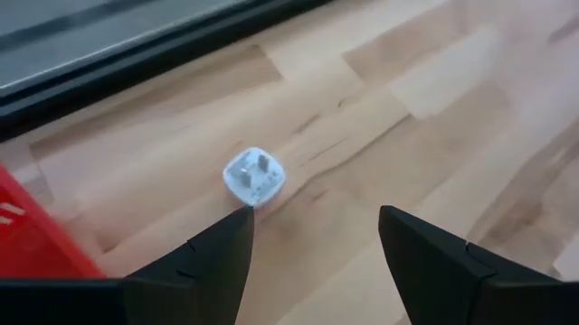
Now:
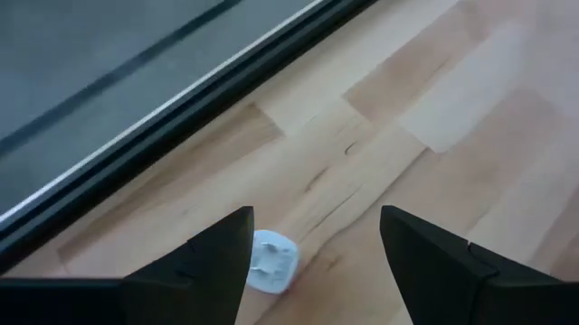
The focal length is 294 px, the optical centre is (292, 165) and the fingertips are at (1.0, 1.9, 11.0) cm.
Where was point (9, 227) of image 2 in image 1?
out of view
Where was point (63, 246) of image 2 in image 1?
[36, 143]
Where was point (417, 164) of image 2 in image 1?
[400, 126]
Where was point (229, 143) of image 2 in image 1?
[228, 76]
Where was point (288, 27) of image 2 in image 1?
out of view
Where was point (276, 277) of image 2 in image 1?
[256, 192]
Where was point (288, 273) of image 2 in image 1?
[268, 193]
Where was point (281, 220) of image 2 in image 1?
[274, 152]
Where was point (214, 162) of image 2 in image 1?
[212, 90]
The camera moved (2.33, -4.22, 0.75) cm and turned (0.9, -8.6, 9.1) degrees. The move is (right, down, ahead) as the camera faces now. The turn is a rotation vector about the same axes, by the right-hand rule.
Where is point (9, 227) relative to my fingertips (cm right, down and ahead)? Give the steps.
In image 1: out of view, so can't triangulate
Depth by eye ≈ 18.7 cm
Right of the camera ≈ -18.2 cm
Down from the camera ≈ 4.1 cm
Offset = (right, down, depth) - fingertips = (-18.2, 4.1, 18.7) - (1.0, 1.9, 11.0) = (-19.2, 2.2, 7.7) cm
Would the fingertips close on that exact spot? no
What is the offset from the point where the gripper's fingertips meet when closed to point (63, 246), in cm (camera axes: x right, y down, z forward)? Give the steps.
In image 1: (36, 143)
Lens distortion: small
Without the rotation = (36, 143) rotated by (-0.9, 8.6, -9.1) degrees = (105, 183)
Shift in y = 183 - 246 = -63 px
Pixels from centre = 183 - 165 = 18 px
Depth = (focal length × move down - pixels from centre × move ahead) / shift = (294 × (-4.22) - 18 × 0.75) / (-63) = (-1240.68 - 13.5) / (-63) = -1254.18 / (-63) = 19.9 cm
Right of the camera ≈ -15.7 cm
Down from the camera ≈ 5.6 cm
Offset = (right, down, depth) - fingertips = (-15.7, 5.6, 19.9) - (1.0, 1.9, 11.0) = (-16.7, 3.7, 8.9) cm
Would the fingertips close on that exact spot? no
